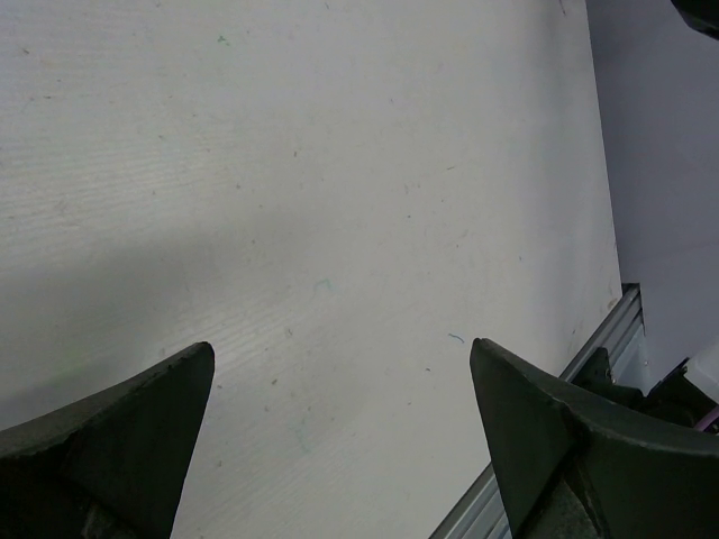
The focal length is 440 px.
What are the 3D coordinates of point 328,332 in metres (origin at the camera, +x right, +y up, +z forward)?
(-0.024, -0.038, 0.277)

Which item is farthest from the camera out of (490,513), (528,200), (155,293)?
(528,200)

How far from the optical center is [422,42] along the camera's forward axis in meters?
0.346

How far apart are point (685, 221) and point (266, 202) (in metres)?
0.669

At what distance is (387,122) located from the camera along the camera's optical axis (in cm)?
31.6

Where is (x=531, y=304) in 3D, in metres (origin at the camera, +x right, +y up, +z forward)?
(0.178, -0.034, 0.471)

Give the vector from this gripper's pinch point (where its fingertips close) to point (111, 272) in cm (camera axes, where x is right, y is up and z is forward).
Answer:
(-10.4, 2.5, 4.4)

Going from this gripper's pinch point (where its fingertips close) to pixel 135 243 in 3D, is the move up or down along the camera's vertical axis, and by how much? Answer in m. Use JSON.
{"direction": "up", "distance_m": 0.038}

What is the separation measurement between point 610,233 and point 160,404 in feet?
2.275

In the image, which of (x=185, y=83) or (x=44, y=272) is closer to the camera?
(x=44, y=272)

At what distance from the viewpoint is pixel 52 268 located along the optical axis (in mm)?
177

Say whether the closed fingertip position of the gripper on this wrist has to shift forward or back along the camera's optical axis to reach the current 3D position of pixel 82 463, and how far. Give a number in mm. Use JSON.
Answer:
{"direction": "back", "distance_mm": 72}

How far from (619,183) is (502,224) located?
38.2cm

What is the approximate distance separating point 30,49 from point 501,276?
379mm

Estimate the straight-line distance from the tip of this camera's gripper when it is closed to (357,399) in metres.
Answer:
0.158

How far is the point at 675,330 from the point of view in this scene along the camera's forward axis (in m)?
0.715

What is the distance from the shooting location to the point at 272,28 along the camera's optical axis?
25.0 centimetres

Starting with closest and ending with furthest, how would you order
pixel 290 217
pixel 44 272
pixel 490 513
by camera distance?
pixel 44 272, pixel 290 217, pixel 490 513

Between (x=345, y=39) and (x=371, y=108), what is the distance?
46 millimetres

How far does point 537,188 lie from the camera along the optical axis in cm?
48.4

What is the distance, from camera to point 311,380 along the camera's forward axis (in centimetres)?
26.7

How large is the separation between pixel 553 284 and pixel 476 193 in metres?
0.184

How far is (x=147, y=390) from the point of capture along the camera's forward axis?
0.330ft

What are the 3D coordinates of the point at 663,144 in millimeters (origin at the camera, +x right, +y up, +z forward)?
(432, 188, 631)

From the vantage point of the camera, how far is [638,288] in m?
0.730

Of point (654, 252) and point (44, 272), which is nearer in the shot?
point (44, 272)

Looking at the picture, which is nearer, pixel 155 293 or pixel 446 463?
pixel 155 293
